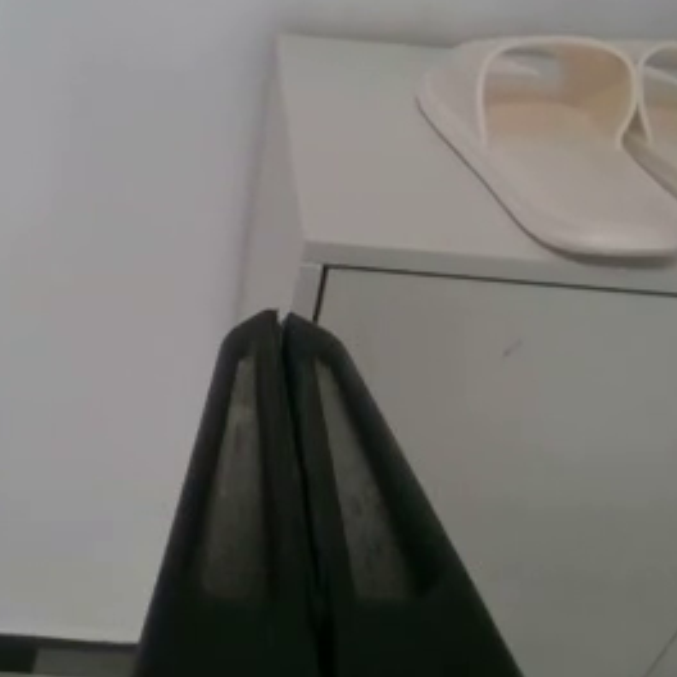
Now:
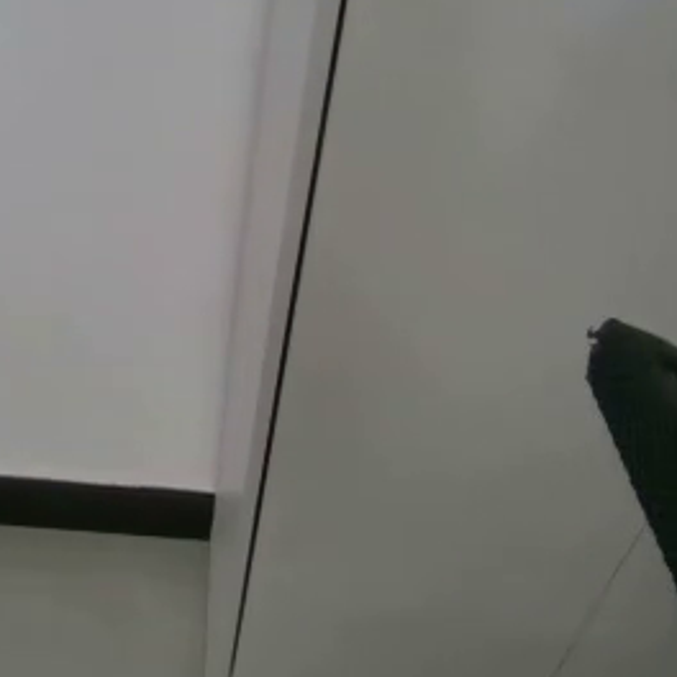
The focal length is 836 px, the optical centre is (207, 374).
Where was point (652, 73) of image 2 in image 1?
[554, 505]
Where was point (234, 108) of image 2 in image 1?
[212, 356]
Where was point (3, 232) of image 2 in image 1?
[1, 446]
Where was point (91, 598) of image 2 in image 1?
out of view
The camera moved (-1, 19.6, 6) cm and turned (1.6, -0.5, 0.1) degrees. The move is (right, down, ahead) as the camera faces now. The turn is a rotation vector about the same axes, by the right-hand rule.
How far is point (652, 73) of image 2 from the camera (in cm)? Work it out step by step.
Same point in image 1: (554, 505)
Lens distortion: too large to triangulate
Estimated depth: about 33.3 cm
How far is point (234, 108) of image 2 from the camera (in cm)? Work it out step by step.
Same point in image 1: (212, 356)
Lens distortion: small
With the camera's turn undone = (212, 356) rotated by (-1.6, 0.5, -0.1) degrees = (219, 379)
Disparity in y = 379 - 108 = 271 px
Pixels from centre = 379 - 374 = 5 px
Depth = (focal length * move down - pixels from centre * move ahead) / disparity = (836 * 19.6 - 5 * 6) / 271 = (16385.6 - 30) / 271 = 16355.6 / 271 = 60.4 cm
